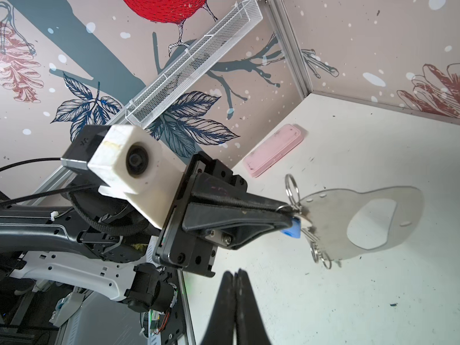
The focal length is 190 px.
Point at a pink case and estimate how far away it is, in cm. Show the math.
Position in the image: (287, 137)
Opposite edges: (247, 170), (297, 129)
Span in pixels = sqrt((297 - 247)^2 + (170 - 129)^2) = 65 px
Actual span ≈ 20.2 cm
Depth = focal length * actual span / span in pixels = 190 * 20.2 / 65 = 59.0 cm
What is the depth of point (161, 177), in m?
0.162
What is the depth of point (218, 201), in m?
0.152
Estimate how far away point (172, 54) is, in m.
0.579
